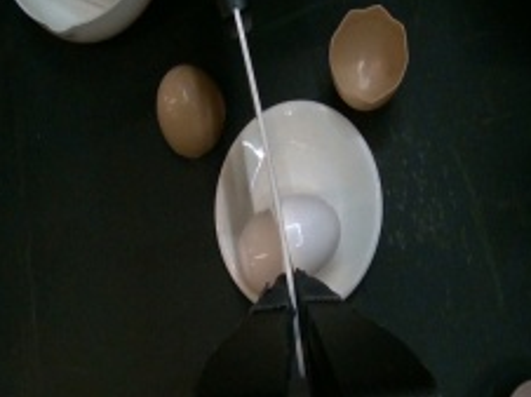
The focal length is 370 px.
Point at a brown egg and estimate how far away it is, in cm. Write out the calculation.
Location: (189, 111)
Edges: (156, 111), (224, 111)
Size in pixels = 224 - 156 = 68 px
Actual size: about 4.2 cm
Distance from the camera = focal length * actual size / size in pixels = 370 * 4.2 / 68 = 22.9 cm
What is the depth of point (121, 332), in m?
0.239
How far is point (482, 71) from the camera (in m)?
0.228
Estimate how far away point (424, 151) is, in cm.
22.7
